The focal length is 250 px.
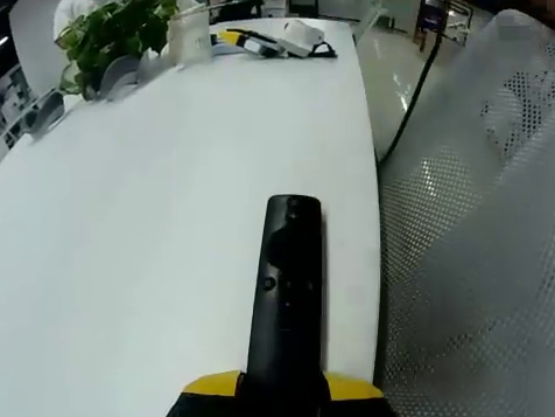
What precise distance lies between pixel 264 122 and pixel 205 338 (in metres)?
0.22

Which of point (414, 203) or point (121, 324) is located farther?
point (414, 203)

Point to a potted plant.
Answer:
[120, 33]

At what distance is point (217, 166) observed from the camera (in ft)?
0.71

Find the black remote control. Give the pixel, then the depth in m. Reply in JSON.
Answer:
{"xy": [286, 310], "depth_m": 0.109}

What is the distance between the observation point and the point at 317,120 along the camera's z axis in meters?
0.26

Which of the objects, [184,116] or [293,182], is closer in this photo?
[293,182]

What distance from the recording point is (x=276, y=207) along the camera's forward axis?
140mm

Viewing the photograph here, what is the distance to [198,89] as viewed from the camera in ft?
1.14

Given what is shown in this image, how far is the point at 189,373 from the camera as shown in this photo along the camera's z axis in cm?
11.2

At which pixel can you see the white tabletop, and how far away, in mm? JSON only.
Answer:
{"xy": [120, 254], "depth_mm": 164}

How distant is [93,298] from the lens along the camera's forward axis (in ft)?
0.46

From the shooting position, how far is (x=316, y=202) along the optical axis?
0.14 m

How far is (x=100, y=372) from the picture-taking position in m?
0.11

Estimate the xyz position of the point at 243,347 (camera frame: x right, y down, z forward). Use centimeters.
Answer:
(-2.0, 7.7, 12.2)

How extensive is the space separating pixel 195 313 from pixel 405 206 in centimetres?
16.9

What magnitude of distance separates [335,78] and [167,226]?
0.33 m

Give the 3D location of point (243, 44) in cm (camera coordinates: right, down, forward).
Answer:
(-6.8, -32.8, 40.8)

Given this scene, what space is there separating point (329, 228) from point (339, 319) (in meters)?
0.06

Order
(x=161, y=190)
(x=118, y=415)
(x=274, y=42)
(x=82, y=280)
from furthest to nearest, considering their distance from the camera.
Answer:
1. (x=274, y=42)
2. (x=161, y=190)
3. (x=82, y=280)
4. (x=118, y=415)
